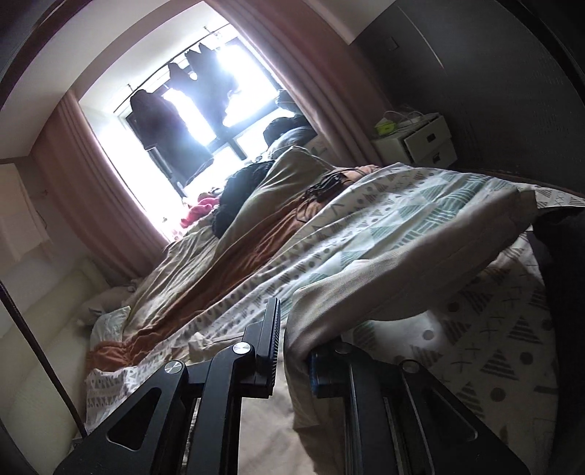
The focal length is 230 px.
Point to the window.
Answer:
(248,76)

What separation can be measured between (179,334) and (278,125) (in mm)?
1597

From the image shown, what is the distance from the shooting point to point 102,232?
124.1 centimetres

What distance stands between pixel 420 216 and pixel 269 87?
2.373 meters

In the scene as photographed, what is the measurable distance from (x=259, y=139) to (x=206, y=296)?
1927 millimetres

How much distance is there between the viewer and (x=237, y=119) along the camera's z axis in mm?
2023

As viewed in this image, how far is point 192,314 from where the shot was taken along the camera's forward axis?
702 millimetres

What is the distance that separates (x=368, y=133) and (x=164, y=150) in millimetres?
1523

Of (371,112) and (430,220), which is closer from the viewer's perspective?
(430,220)

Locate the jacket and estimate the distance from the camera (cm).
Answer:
[366,292], 8.7 cm

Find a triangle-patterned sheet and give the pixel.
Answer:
(384, 219)

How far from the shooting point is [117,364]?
662 millimetres

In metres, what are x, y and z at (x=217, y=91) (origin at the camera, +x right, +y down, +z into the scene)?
(-0.608, -1.229, 1.416)

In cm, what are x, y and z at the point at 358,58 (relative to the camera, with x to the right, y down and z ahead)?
(44.7, -135.0, 117.1)

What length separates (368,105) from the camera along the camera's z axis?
1.244m

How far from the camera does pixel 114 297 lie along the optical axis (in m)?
1.132

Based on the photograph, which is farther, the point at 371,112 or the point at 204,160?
the point at 204,160

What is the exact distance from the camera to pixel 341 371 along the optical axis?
0.233ft

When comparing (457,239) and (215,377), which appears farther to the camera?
(457,239)

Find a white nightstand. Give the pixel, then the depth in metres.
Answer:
(421, 143), 1.052 metres

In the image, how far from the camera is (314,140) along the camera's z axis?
54.72 inches
